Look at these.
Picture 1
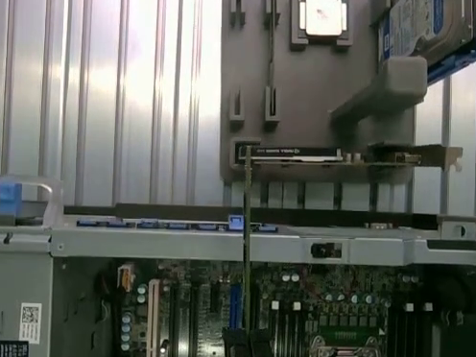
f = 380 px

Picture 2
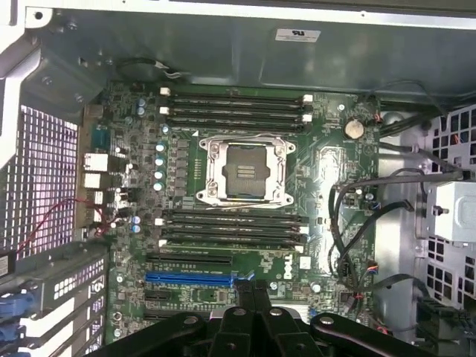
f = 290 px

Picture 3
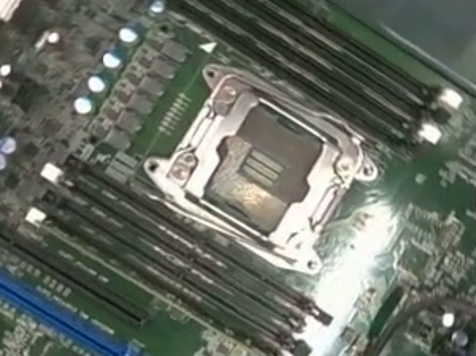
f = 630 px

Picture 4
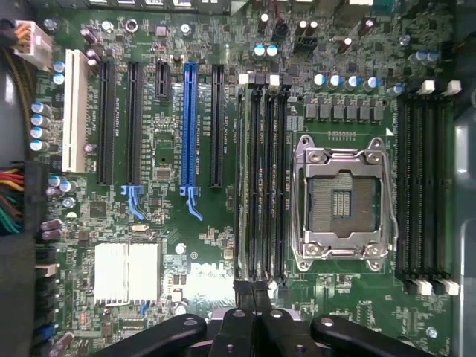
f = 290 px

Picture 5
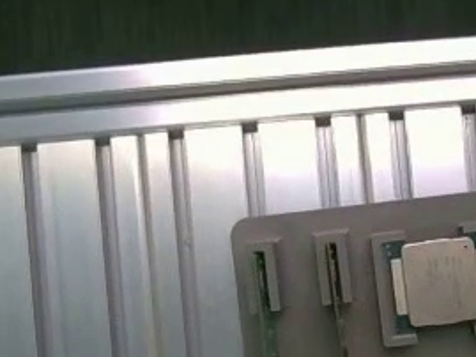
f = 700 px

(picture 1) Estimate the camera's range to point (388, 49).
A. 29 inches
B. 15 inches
B.
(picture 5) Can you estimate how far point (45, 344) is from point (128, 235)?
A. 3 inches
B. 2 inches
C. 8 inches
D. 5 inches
A.
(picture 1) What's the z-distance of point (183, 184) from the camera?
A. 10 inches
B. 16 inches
B.
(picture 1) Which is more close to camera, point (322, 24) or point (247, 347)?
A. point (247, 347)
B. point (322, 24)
A.
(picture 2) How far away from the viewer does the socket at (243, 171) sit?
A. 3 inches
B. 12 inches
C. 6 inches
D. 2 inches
B.
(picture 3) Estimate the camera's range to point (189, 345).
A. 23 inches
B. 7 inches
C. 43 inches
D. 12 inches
D.
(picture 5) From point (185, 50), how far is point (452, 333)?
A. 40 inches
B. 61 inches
A.
